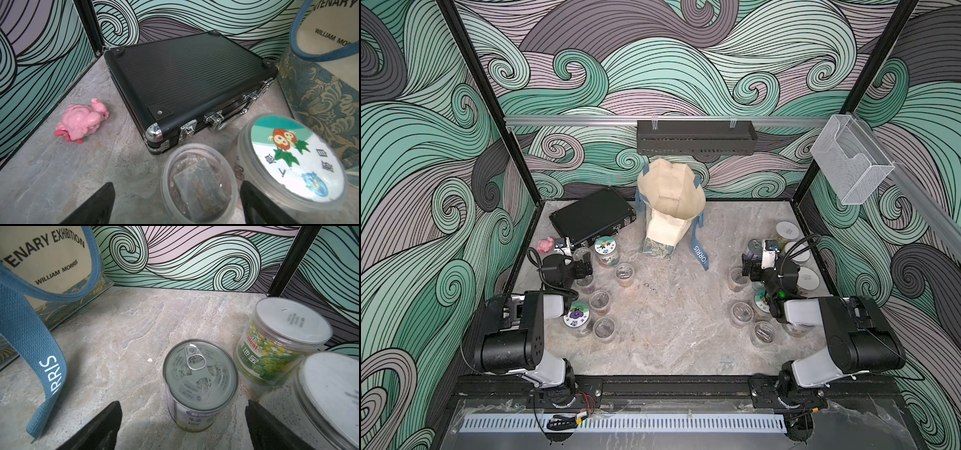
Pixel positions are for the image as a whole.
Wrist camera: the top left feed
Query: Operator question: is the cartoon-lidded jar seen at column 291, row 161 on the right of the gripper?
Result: Yes.
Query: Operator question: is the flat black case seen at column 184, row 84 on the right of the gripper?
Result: Yes.
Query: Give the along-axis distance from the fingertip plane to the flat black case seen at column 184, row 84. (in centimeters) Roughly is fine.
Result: 13 cm more.
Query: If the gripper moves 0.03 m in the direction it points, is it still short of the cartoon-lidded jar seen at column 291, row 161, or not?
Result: No.
